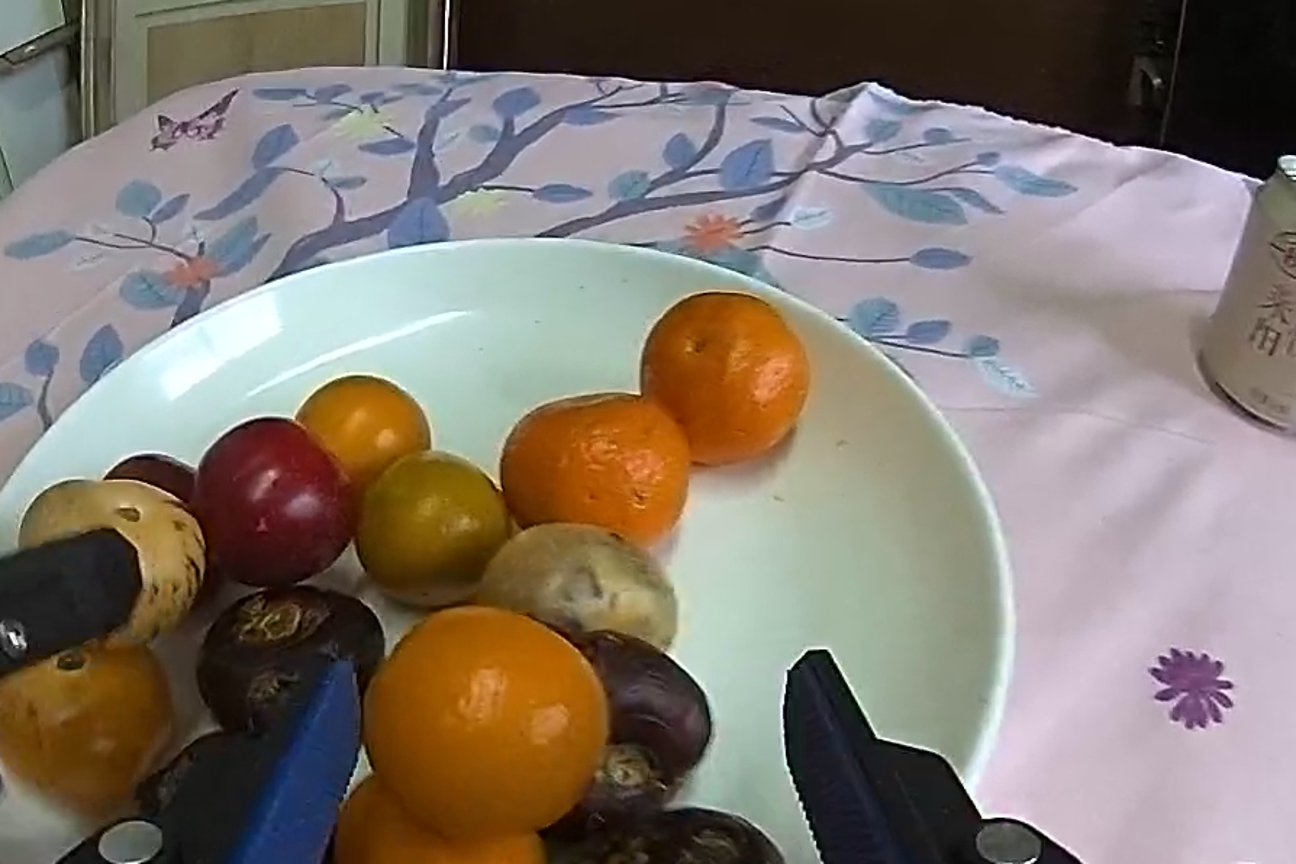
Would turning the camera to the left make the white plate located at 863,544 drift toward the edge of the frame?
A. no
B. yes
B. yes
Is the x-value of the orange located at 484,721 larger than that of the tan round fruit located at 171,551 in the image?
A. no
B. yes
B. yes
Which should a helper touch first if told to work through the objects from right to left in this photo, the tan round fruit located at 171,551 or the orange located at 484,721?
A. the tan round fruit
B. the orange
B. the orange
